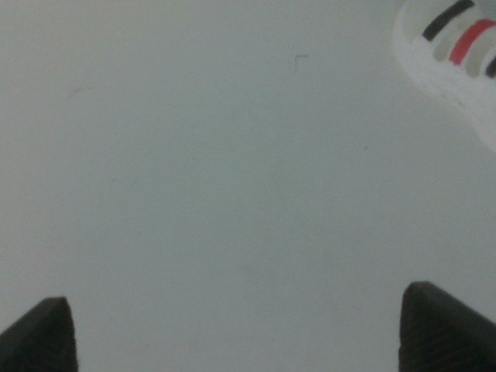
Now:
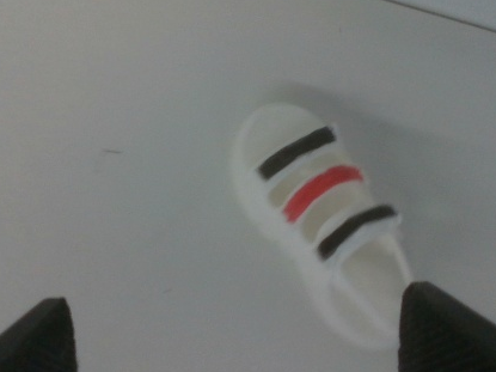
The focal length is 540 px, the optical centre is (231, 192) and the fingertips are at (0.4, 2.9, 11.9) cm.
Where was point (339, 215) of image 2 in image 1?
[494, 48]
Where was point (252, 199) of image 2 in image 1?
[418, 63]
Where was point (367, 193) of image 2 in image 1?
out of view
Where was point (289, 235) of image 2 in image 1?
[456, 77]
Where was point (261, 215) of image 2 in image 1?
[428, 74]
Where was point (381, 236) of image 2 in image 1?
out of view
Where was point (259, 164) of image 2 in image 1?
[422, 31]
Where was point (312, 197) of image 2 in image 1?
[470, 42]
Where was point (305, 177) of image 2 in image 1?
[460, 32]
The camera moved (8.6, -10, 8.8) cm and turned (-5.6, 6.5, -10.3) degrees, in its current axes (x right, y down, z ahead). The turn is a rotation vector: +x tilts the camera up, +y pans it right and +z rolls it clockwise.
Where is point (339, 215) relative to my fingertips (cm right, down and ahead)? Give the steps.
Same point in image 1: (494, 48)
Lens distortion: small
With the camera's turn undone = (494, 48) rotated by (5.6, -6.5, 10.3) degrees = (453, 42)
Disparity in y = 42 - 215 = -173 px
Pixels from centre = 42 - 192 = -150 px
Depth = (focal length * move down - pixels from centre * move ahead) / disparity = (540 * (-10) - (-150) * 8.8) / (-173) = (-5400 - (-1320)) / (-173) = -4080 / (-173) = 23.6 cm
Right of the camera = (x - centre x) * depth / focal length = (339 - 231) * 23.6 / 540 = 4.7 cm
Down from the camera = (y - centre y) * depth / focal length = (215 - 192) * 23.6 / 540 = 1.0 cm
Offset = (right, down, depth) - fingertips = (4.7, 1.0, 23.6) - (0.4, 2.9, 11.9) = (4.3, -1.9, 11.7) cm
Between the fingers? no
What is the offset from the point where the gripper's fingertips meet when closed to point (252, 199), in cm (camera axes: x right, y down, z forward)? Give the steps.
Same point in image 1: (418, 63)
Lens distortion: small
With the camera's turn undone = (418, 63) rotated by (5.6, -6.5, 10.3) degrees = (380, 42)
Disparity in y = 42 - 199 = -157 px
Pixels from centre = 42 - 192 = -150 px
Depth = (focal length * move down - pixels from centre * move ahead) / disparity = (540 * (-10) - (-150) * 8.8) / (-157) = (-5400 - (-1320)) / (-157) = -4080 / (-157) = 26.0 cm
Right of the camera = (x - centre x) * depth / focal length = (252 - 231) * 26.0 / 540 = 1.0 cm
Down from the camera = (y - centre y) * depth / focal length = (199 - 192) * 26.0 / 540 = 0.3 cm
Offset = (right, down, depth) - fingertips = (1.0, 0.3, 26.0) - (0.4, 2.9, 11.9) = (0.6, -2.6, 14.1) cm
Between the fingers? no
